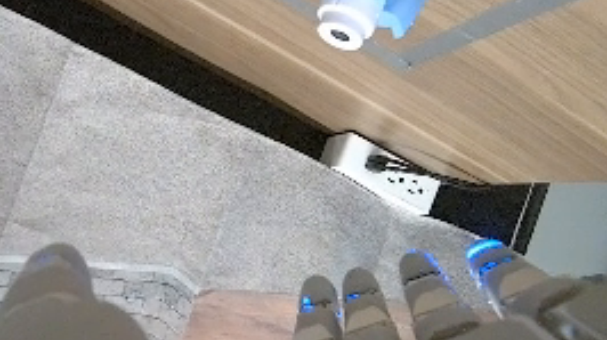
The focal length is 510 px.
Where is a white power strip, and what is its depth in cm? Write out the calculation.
Pixel: (407, 190)
Opposite edges: (328, 146), (432, 198)
Size in the image = sqrt((432 - 328)^2 + (198 - 146)^2) = 116 px
Actual size: about 14.6 cm
Depth = focal length * actual size / size in the image = 510 * 14.6 / 116 = 64.2 cm
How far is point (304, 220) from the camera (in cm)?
63.2
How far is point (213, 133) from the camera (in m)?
0.599
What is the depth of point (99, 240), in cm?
58.2
